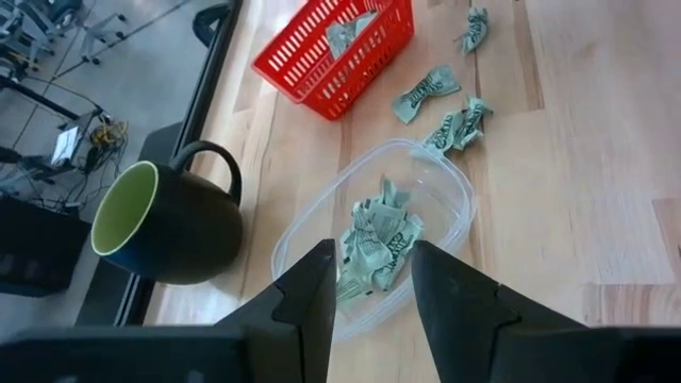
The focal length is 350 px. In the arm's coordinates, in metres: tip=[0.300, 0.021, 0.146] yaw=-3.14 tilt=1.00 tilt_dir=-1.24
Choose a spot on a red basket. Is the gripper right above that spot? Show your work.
Red basket: at (322, 81)
Spot straight below the gripper: (462, 334)
Error right in the picture ≈ -0.071 m
Error up in the picture ≈ 0.206 m
Picture right, in the arm's axes = (cos(yaw), sin(yaw)) = (cos(-3.14), sin(-3.14)) = (-1.000, -0.002)
Picture up, in the arm's axes = (-sin(yaw), cos(yaw)) = (0.002, -1.000)
Move = error right · picture right + error up · picture up = -0.071 · (-1.000, -0.002) + 0.206 · (0.002, -1.000) = (0.071, -0.206) m
Target = tip + move = (0.300, 0.021) + (0.071, -0.206) = (0.371, -0.185) m
Distance to move = √(0.071² + (-0.206)²) = 0.218 m
Lined up (within 0.02 m)? 0.218 ≥ 0.02, so no
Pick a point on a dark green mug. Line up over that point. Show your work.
Dark green mug: at (168, 225)
Spot straight below the gripper: (462, 334)
Error right in the picture ≈ -0.195 m
Error up in the picture ≈ 0.082 m
Picture right, in the arm's axes = (cos(yaw), sin(yaw)) = (cos(-3.14), sin(-3.14)) = (-1.000, -0.002)
Picture up, in the arm's axes = (-sin(yaw), cos(yaw)) = (0.002, -1.000)
Move = error right · picture right + error up · picture up = -0.195 · (-1.000, -0.002) + 0.082 · (0.002, -1.000) = (0.195, -0.082) m
Target = tip + move = (0.300, 0.021) + (0.195, -0.082) = (0.495, -0.061) m
Distance to move = √(0.195² + (-0.082)²) = 0.212 m
Lined up before the move (within 0.02 m)? 0.212 ≥ 0.02, so no
